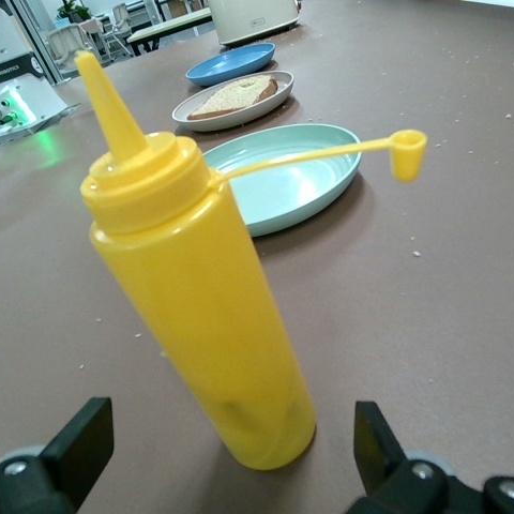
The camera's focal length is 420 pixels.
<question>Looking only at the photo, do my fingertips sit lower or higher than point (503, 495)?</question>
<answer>In the photo, the fingertips appear higher than point (503, 495).</answer>
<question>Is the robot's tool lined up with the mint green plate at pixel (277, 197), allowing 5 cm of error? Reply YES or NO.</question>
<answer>NO</answer>
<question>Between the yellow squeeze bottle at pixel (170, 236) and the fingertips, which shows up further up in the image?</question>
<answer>In the image, the yellow squeeze bottle at pixel (170, 236) appears further up.</answer>
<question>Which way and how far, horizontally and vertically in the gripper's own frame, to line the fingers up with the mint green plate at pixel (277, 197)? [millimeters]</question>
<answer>Shift 25 mm to the right and 90 mm up.</answer>
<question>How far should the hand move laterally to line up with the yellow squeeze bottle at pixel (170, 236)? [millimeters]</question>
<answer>It's 16 mm to the left.</answer>
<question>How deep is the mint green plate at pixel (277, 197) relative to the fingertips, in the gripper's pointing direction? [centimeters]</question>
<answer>The mint green plate at pixel (277, 197): 23.0 cm.</answer>
